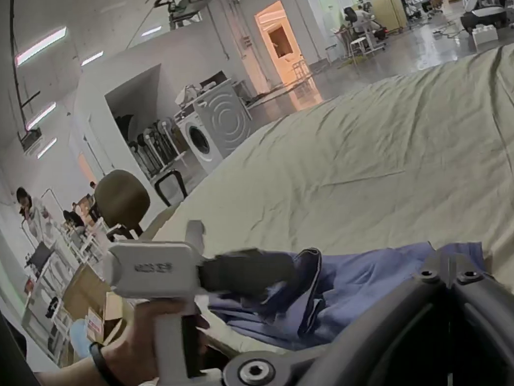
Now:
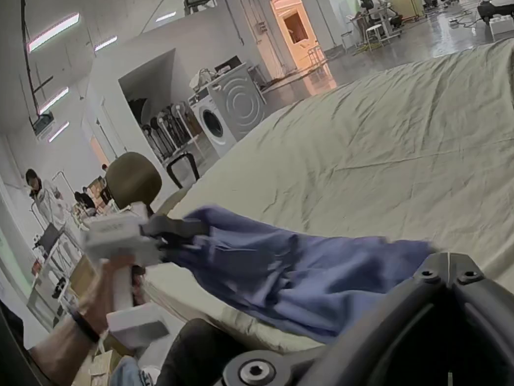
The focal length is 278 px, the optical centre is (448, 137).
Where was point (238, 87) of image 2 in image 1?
[224, 103]
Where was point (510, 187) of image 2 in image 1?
[490, 197]
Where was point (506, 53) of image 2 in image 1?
[487, 64]
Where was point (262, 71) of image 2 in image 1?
[247, 86]
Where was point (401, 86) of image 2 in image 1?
[384, 100]
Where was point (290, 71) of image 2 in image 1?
[275, 85]
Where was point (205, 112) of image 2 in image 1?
[192, 129]
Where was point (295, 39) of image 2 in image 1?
[280, 53]
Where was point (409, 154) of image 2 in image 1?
[392, 168]
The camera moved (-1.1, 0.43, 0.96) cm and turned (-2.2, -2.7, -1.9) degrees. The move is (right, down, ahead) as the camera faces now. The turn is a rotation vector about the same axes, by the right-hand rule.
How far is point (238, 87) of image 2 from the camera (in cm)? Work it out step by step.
In image 1: (224, 103)
Lens distortion: too large to triangulate
Estimated depth ~ 231.5 cm
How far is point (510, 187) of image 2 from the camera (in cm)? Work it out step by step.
In image 1: (490, 197)
Lens distortion: small
Without the rotation = (490, 197) rotated by (2.2, 2.7, 1.9) degrees = (501, 188)
Parallax in x = 501 - 510 = -9 px, too small to triangulate
Estimated depth ~ 39.9 cm
